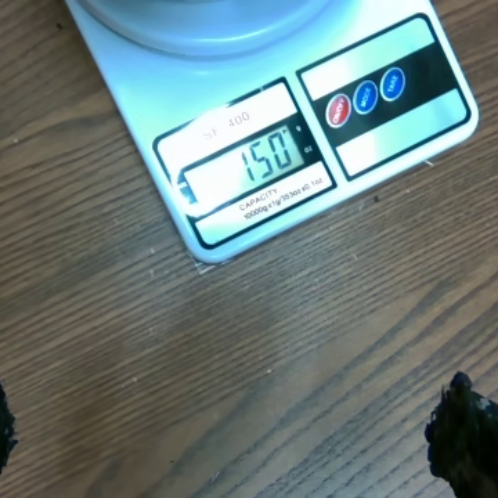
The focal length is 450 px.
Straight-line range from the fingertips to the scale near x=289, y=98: 0.153 meters.
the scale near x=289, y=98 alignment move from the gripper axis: 0.027 meters to the right, 0.044 meters up.
